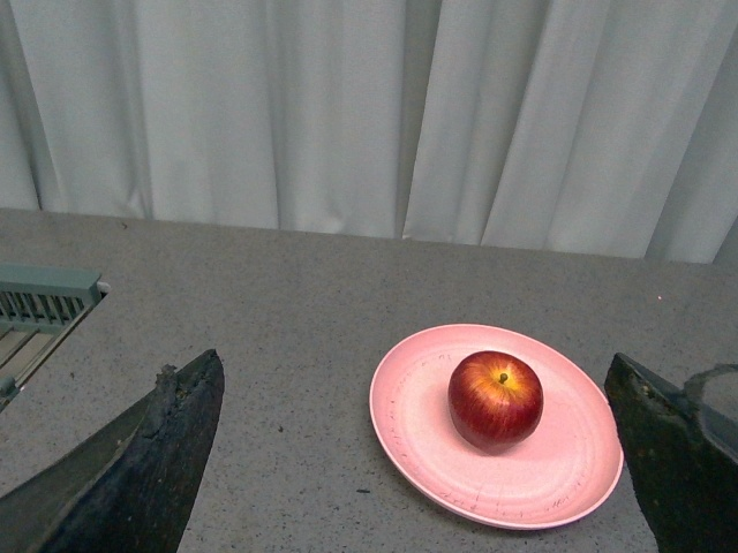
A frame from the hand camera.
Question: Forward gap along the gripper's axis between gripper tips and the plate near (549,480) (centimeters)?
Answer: Still 17.0 centimeters.

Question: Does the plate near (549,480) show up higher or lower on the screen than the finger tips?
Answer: In the image, the plate near (549,480) appears lower than the finger tips.

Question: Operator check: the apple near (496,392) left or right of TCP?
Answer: Right, judging by the image.

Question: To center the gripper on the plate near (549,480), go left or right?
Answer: Right, as far as I can tell.

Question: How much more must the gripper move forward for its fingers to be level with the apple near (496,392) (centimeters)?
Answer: 19.9 centimeters forward.

